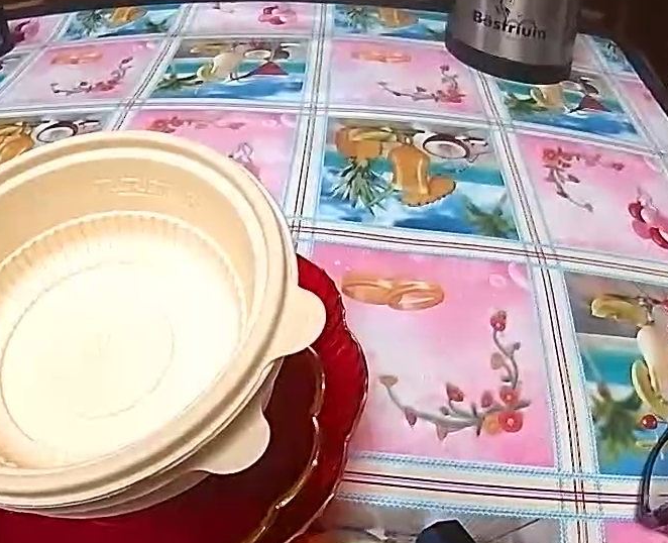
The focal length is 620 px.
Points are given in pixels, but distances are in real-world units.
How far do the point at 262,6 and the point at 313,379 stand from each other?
0.515 m

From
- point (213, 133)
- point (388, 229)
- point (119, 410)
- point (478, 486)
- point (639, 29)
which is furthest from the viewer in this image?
point (639, 29)

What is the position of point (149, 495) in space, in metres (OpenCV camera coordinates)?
(-0.052, 0.065, 0.166)

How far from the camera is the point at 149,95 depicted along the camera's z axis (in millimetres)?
486

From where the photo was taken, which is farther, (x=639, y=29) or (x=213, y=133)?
(x=639, y=29)

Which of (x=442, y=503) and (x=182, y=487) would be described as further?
(x=442, y=503)

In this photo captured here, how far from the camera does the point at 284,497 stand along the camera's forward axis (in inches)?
8.23

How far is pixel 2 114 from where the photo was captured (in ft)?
1.540

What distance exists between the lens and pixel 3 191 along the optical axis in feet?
0.719

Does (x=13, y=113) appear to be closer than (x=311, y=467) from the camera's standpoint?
No

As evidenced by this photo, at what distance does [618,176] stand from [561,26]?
161 mm

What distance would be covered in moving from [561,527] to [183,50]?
1.652ft

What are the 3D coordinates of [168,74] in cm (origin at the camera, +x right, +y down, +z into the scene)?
(-13.8, -17.7, 51.7)

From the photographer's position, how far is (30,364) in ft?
0.709

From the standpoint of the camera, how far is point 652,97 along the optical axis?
0.547 metres

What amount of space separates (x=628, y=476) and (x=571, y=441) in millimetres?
34

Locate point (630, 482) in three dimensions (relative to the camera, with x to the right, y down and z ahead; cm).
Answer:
(14.3, 8.9, 25.2)

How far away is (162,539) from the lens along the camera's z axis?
0.195 m

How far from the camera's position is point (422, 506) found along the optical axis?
0.790 feet

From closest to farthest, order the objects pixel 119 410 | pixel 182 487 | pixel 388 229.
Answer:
pixel 182 487, pixel 119 410, pixel 388 229

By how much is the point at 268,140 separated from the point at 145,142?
0.692 ft

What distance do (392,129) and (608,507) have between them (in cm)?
30.0

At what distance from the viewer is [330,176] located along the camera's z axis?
401mm
